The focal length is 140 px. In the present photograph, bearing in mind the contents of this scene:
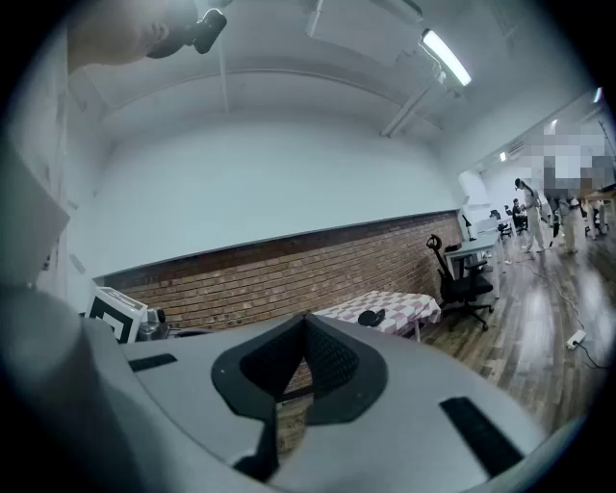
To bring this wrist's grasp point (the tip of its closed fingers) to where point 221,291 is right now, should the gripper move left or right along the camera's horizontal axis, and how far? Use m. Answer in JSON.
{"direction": "left", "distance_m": 0.683}

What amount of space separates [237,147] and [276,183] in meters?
0.563

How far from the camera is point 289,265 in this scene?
1204 mm

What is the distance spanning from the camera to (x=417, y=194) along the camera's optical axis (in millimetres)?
1678

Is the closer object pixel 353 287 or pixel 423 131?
pixel 353 287

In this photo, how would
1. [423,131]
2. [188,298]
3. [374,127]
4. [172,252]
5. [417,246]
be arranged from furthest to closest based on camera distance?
1. [423,131]
2. [374,127]
3. [417,246]
4. [188,298]
5. [172,252]

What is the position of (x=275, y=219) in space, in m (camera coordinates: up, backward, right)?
(0.204, -1.122, -0.262)

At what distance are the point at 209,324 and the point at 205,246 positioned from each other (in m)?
0.622

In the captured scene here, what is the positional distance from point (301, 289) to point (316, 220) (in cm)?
58.4

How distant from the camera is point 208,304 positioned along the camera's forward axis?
97.6 cm

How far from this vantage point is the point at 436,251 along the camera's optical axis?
1.265 m

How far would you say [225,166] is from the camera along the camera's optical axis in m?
1.094

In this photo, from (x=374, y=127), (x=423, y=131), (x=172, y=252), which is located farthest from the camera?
(x=423, y=131)

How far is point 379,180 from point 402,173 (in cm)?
55.4

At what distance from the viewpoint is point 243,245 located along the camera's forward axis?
3.404 ft

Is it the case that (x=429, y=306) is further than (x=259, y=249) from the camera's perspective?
No

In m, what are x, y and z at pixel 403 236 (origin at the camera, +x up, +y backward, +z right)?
(0.105, -1.612, 1.165)

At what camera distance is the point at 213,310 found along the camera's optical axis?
38.45 inches

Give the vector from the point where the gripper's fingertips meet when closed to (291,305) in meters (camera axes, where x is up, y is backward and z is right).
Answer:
(-0.445, -1.030, -0.140)

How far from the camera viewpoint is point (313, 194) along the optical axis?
1251 millimetres

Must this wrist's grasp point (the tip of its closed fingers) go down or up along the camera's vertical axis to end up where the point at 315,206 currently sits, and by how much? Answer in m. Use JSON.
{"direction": "up", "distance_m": 0.384}

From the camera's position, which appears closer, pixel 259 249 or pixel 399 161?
pixel 259 249

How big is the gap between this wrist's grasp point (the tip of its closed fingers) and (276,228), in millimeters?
1047

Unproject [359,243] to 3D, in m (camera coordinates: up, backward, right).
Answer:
(0.018, -1.420, 0.506)

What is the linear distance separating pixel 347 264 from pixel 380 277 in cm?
41.1

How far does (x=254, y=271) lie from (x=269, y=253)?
18.9 cm

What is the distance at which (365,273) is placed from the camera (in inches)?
53.69
